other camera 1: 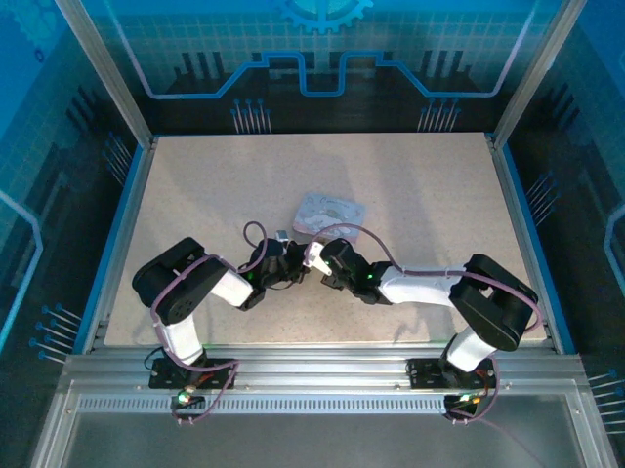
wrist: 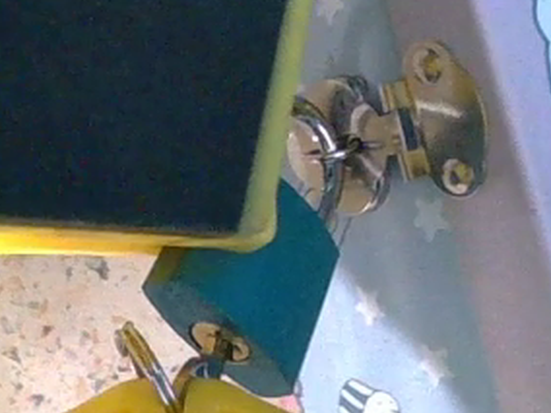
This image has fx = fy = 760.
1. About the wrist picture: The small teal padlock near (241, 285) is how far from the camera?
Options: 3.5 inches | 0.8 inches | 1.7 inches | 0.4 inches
3.5 inches
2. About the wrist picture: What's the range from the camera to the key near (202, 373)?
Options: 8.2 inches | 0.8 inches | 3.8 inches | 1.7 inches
3.8 inches
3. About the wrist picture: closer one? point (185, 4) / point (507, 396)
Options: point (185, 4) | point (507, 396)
point (185, 4)
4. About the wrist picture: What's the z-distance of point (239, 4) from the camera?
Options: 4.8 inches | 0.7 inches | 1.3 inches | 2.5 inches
2.5 inches
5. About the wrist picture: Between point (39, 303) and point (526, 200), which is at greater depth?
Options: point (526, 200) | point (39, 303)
point (39, 303)
